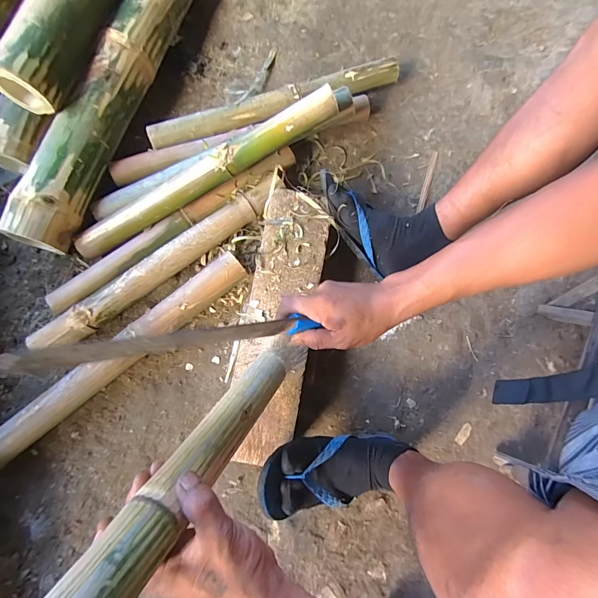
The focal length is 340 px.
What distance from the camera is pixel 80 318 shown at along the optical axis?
1.861 feet

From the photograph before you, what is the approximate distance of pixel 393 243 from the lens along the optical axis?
0.579 metres

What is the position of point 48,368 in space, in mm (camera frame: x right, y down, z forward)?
(-447, 124, 612)

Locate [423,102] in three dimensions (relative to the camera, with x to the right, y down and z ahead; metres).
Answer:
(0.271, -0.429, 0.750)

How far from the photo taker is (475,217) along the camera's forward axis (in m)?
0.518

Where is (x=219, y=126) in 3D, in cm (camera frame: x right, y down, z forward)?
(-15.6, -33.8, 67.4)

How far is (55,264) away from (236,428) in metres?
0.539

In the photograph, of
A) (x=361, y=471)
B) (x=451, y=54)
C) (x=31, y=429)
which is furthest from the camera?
(x=451, y=54)

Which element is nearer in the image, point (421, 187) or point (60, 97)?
point (60, 97)

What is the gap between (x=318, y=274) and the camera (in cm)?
55.8

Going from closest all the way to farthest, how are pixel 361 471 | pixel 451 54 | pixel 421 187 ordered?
pixel 361 471 < pixel 421 187 < pixel 451 54

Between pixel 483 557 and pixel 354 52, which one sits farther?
pixel 354 52

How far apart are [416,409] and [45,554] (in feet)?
2.131

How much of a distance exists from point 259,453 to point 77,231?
499 millimetres

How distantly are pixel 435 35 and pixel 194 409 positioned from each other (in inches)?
38.01

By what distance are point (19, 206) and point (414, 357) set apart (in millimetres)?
708

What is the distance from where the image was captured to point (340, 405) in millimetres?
599

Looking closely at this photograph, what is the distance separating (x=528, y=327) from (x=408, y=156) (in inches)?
16.27

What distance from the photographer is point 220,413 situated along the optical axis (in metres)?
0.364

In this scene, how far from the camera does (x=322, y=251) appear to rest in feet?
1.847

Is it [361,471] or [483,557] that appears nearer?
[483,557]

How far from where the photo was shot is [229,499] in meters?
0.555

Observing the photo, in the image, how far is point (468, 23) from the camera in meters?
0.806
